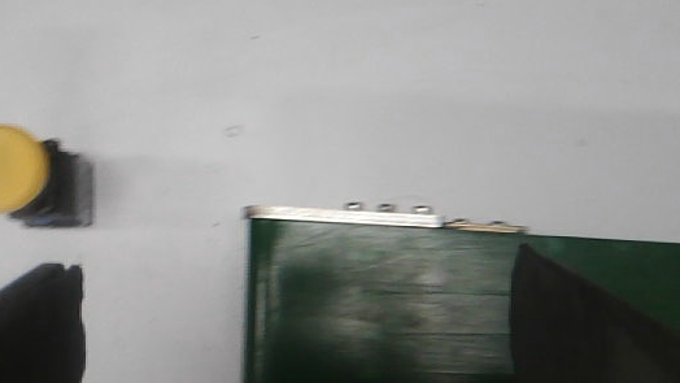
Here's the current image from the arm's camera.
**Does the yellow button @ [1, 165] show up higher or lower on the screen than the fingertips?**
Higher.

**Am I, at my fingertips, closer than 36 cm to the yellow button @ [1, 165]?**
Yes.

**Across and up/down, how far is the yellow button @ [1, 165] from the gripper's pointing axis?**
Left by 11.8 cm, then down by 2.2 cm.

